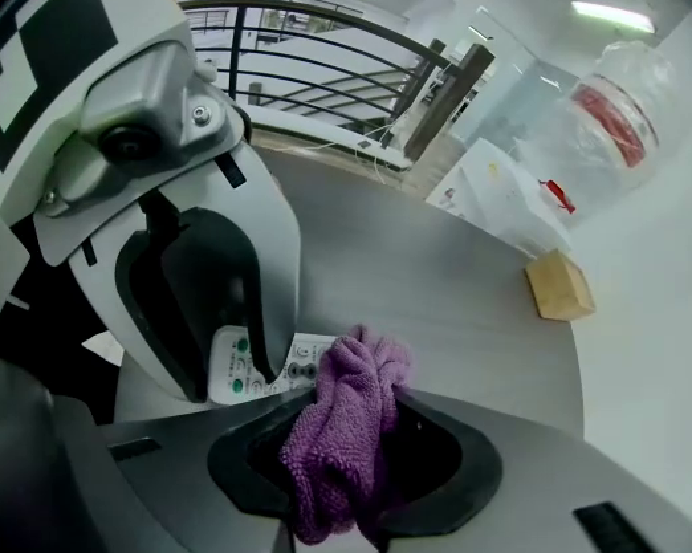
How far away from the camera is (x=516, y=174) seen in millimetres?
323

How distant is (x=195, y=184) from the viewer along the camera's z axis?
0.06 metres

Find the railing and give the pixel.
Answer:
(306,40)

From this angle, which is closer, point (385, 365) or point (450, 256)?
point (385, 365)

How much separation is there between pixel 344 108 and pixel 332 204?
2.30 m

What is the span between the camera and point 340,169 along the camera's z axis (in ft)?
0.85

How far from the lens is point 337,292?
0.577 ft

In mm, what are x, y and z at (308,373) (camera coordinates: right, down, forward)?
(-26, 65, 125)

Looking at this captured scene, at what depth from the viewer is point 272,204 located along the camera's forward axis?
7.7cm

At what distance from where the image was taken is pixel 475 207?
41.6cm

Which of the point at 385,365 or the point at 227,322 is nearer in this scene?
the point at 385,365

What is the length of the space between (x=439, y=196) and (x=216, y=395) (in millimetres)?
663

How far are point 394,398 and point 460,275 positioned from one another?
0.704 ft

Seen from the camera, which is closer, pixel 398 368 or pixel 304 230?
pixel 398 368

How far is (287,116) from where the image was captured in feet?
4.50

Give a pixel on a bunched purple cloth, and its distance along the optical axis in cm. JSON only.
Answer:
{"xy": [342, 438], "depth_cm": 5.9}

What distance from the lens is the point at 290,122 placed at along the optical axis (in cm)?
135.3

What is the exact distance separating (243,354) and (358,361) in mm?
75

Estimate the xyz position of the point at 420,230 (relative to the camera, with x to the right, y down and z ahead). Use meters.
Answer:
(0.100, -0.063, 0.255)

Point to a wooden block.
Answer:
(558, 284)
